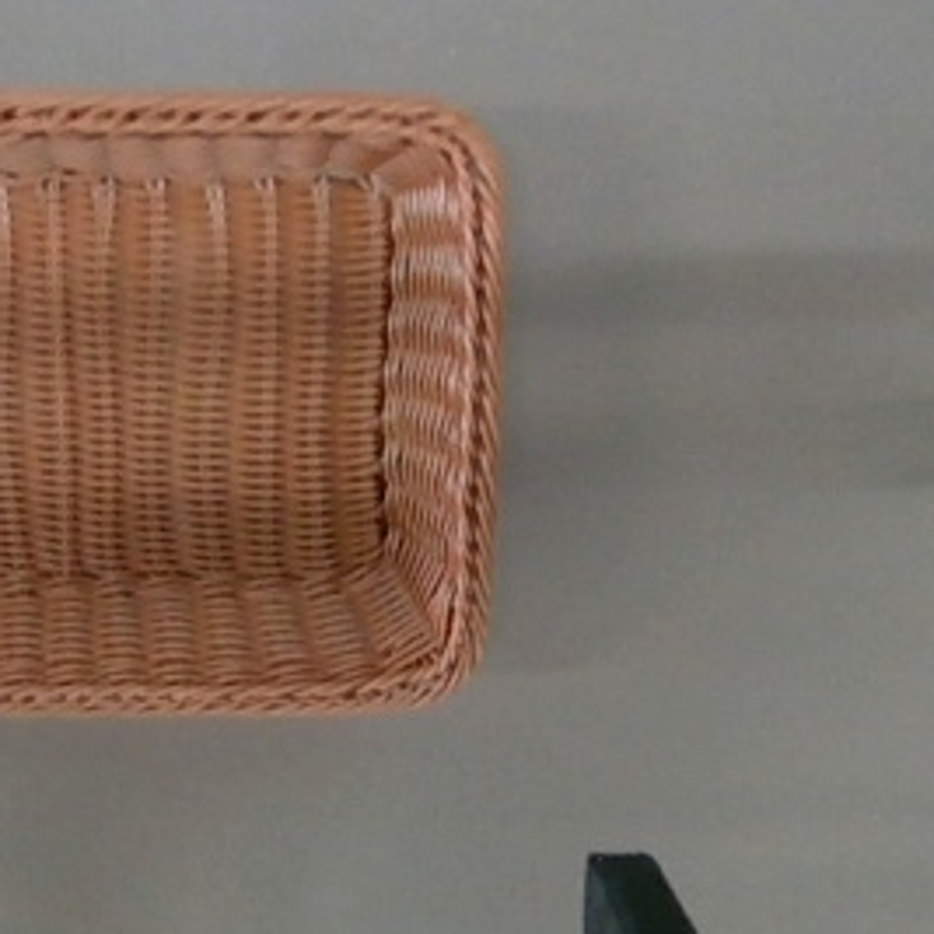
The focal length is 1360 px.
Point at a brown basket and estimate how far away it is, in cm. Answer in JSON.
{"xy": [36, 407], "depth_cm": 56.2}
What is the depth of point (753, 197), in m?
0.55
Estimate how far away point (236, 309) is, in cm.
55.3
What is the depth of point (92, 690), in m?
0.53
